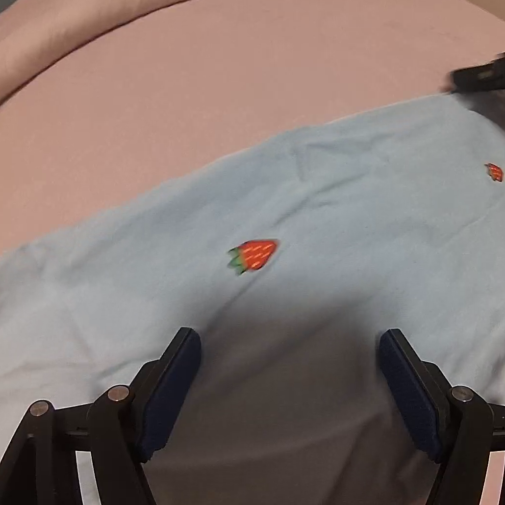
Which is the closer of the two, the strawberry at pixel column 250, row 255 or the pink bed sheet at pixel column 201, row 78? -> the strawberry
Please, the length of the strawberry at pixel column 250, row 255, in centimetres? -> 2.0 centimetres
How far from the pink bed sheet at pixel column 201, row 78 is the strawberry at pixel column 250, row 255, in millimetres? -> 164 millimetres
